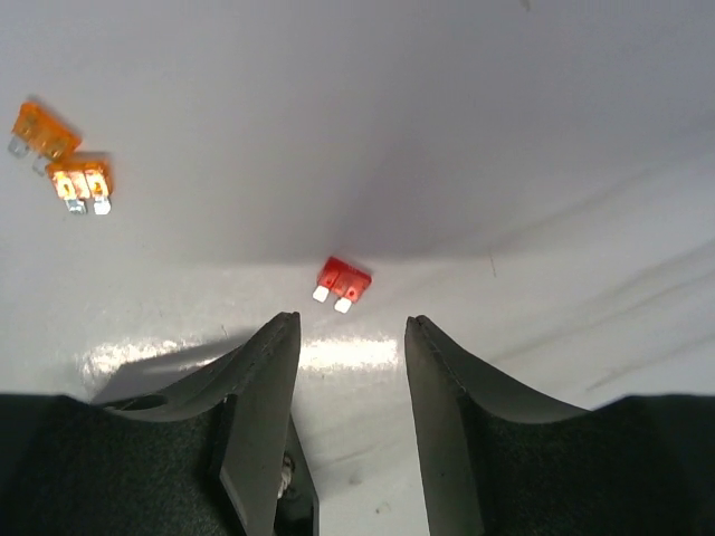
Input: is it lined up with the red fuse within 2.5 cm or not
Return a boolean.
Output: True
Input: I need the approach-axis distance from the fingertips to the red fuse. In cm, please. Tell me briefly.
Output: Looks like 2.8 cm.
